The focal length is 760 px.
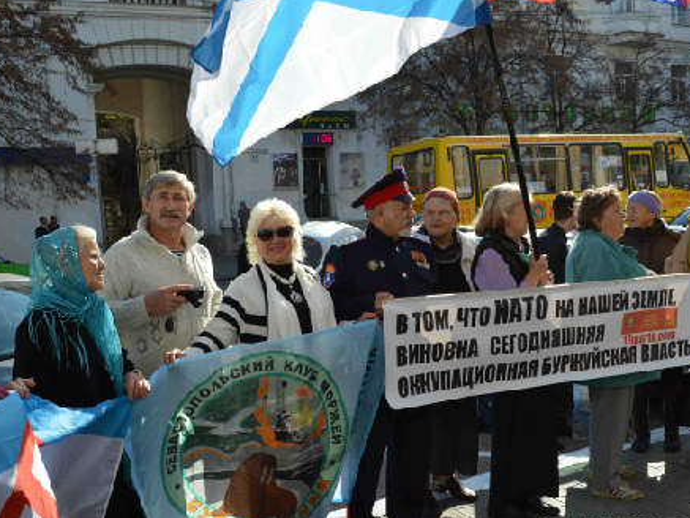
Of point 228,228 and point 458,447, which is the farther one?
point 228,228

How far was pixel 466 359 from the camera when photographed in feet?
13.3

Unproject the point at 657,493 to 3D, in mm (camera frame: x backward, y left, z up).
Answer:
(-4888, -2014, -1511)

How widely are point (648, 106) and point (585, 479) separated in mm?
28587

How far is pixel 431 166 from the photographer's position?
60.5ft

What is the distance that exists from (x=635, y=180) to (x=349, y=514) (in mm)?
17705

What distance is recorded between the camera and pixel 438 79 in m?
26.3

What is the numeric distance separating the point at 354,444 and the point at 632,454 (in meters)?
2.75

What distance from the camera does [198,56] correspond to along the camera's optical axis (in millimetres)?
4019

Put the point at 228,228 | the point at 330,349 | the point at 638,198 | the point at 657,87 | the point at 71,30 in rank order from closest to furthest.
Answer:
the point at 330,349 < the point at 638,198 < the point at 71,30 < the point at 228,228 < the point at 657,87

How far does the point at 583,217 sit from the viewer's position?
4.75 metres

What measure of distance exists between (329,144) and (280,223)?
24.8 m

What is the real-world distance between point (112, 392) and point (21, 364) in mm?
394

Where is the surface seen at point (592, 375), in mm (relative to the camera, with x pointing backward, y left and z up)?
(-4434, -1444, -677)

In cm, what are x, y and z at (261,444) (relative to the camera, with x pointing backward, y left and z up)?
(-361, 40, -89)

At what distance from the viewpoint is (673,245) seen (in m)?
6.19

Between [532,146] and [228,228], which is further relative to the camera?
[228,228]

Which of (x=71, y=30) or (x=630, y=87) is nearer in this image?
(x=71, y=30)

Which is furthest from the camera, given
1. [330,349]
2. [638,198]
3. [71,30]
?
[71,30]

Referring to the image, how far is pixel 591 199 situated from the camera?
4731 millimetres

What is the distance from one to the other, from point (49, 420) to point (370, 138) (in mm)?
26392

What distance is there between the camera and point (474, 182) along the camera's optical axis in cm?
1829

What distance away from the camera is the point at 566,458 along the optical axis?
5634mm
